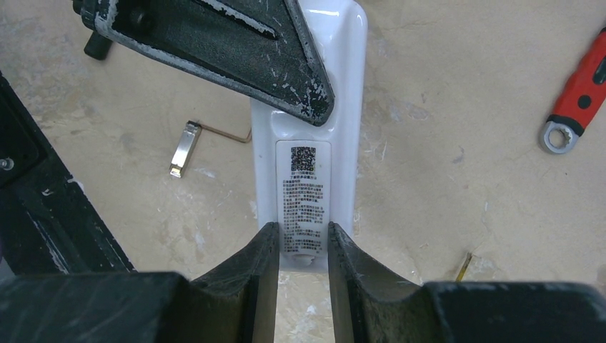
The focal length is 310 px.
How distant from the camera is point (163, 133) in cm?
32.8

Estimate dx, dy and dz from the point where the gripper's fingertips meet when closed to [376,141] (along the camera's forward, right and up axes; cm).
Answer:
(16.7, 7.1, 6.0)

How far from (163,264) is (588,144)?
0.45 m

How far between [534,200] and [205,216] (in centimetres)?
33.1

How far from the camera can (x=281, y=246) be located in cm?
14.6

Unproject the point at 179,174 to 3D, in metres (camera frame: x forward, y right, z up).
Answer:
(0.319, -0.133, 0.001)

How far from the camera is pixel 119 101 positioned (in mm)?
332

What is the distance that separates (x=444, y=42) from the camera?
12.55 inches

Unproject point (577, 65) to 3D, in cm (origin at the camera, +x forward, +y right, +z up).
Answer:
(31.0, 27.1, 11.2)

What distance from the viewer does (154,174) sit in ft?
1.07

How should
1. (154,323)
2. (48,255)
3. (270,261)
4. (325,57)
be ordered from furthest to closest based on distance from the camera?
(48,255)
(325,57)
(270,261)
(154,323)

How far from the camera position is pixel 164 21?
106 mm

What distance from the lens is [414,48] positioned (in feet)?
1.05

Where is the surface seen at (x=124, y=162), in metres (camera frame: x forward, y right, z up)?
(0.328, -0.196, 0.014)

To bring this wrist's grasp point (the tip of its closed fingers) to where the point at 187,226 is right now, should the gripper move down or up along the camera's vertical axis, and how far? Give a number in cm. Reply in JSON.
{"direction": "down", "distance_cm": 2.7}

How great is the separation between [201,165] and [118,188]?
9.4 centimetres

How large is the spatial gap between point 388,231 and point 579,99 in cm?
22.3

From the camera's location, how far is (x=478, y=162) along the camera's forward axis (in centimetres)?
30.9

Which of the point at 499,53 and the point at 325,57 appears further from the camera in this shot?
the point at 499,53

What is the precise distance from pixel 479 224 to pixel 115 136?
388 mm

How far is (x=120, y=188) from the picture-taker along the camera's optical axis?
12.84 inches

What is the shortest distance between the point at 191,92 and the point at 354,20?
256 millimetres

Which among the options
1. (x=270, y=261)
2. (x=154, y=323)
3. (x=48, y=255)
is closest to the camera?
(x=154, y=323)

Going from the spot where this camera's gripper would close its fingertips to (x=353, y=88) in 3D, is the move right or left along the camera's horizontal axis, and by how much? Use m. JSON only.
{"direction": "right", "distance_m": 0.020}

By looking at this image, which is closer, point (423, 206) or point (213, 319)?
point (213, 319)

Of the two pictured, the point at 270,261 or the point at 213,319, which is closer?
the point at 213,319

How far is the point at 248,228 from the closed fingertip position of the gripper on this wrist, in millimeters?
181
